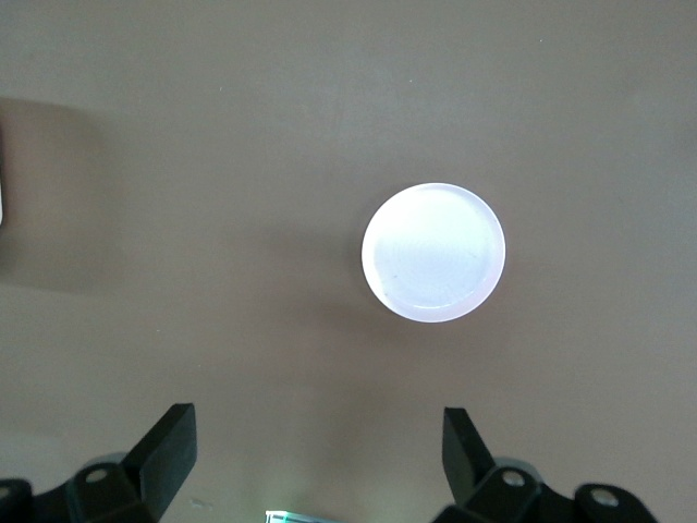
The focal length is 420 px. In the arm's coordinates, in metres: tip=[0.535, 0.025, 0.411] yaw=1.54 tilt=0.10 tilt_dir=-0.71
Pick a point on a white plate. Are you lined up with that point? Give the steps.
White plate: pixel (435, 252)
Going straight down, the gripper lands at: (360, 247)
Gap right in the picture ≈ 0.100 m
Gap up in the picture ≈ -0.007 m
Picture right, in the arm's axes = (cos(yaw), sin(yaw)) = (cos(1.54), sin(1.54)) = (0.031, 1.000)
Picture up, in the arm's axes = (-sin(yaw), cos(yaw)) = (-1.000, 0.031)
Move = gap right × picture right + gap up × picture up = 0.100 × (0.031, 1.000) + (-0.007) × (-1.000, 0.031) = (0.010, 0.100) m
Target = tip + move = (0.535, 0.025) + (0.010, 0.100) = (0.545, 0.125) m
Length of the move = √(0.010² + 0.100²) = 0.100 m
Lined up (within 0.02 m)? 0.100 ≥ 0.02, so no
